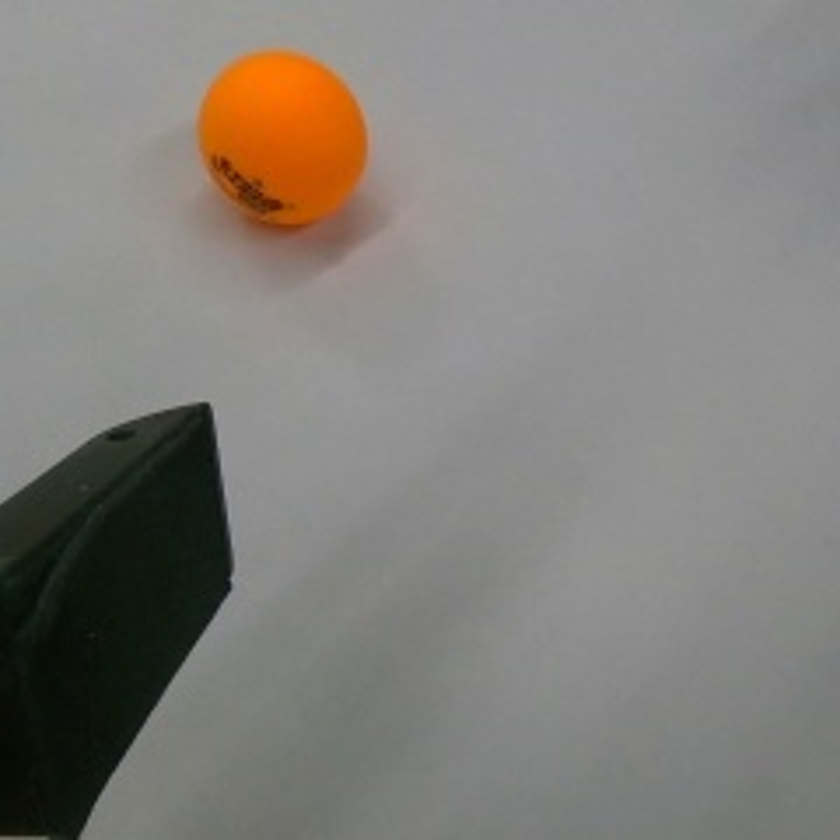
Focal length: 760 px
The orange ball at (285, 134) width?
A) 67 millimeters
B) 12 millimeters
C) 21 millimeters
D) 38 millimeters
D)

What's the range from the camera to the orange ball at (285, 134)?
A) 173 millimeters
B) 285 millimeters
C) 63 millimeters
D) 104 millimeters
A)

